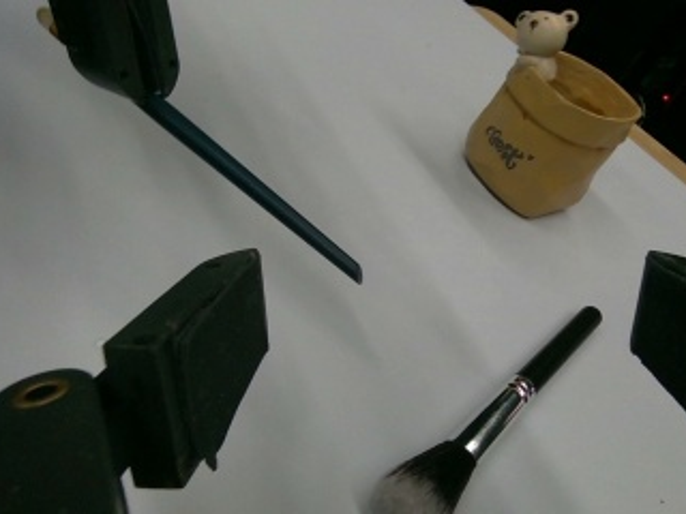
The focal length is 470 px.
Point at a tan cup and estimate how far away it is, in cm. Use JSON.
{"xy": [549, 140], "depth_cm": 25.8}
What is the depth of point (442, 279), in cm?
23.5
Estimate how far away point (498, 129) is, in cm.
28.0
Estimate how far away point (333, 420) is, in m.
0.170
